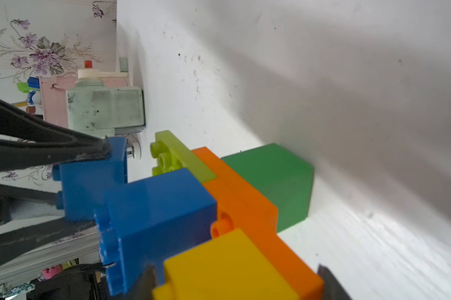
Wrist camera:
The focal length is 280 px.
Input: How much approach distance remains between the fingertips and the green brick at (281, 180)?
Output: 48 millimeters
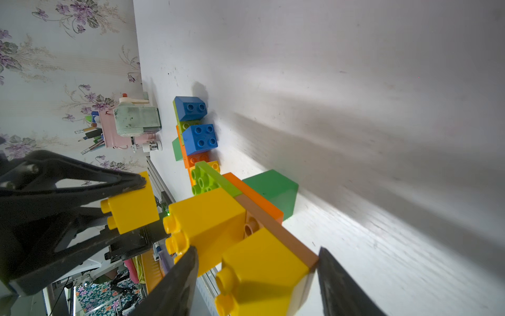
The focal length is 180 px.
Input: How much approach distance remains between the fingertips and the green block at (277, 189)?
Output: 57 millimeters
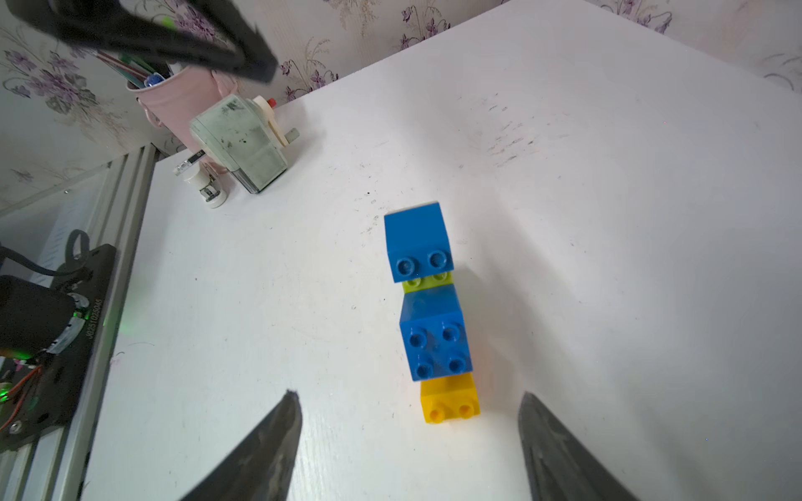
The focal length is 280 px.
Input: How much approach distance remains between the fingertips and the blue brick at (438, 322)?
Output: 47 millimeters
